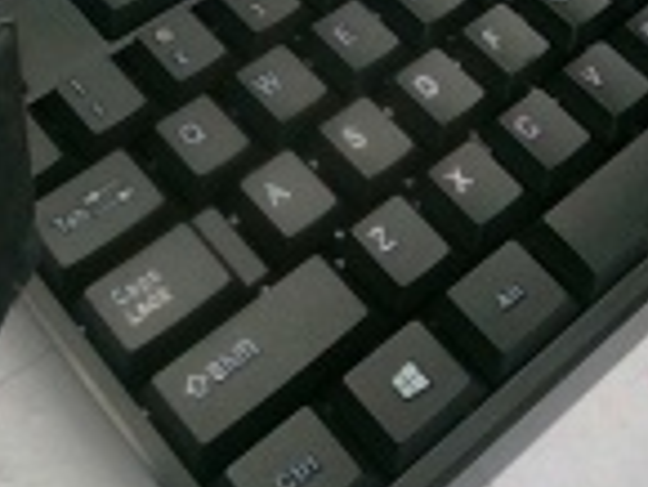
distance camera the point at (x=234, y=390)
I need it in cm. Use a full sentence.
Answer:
The point at (x=234, y=390) has a depth from the camera of 15.6 centimeters.
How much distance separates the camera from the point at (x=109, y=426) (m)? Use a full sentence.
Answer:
From the lens, the point at (x=109, y=426) is about 0.172 meters away.
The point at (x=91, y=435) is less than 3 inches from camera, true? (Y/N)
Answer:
N.
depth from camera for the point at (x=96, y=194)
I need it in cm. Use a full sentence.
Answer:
Measured from the camera, the point at (x=96, y=194) is 16.9 centimeters away.
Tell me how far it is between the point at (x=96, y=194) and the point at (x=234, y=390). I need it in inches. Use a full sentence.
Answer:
From the point at (x=96, y=194) to the point at (x=234, y=390) it is 1.7 inches.
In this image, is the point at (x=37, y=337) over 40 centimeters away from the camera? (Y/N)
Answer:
N.
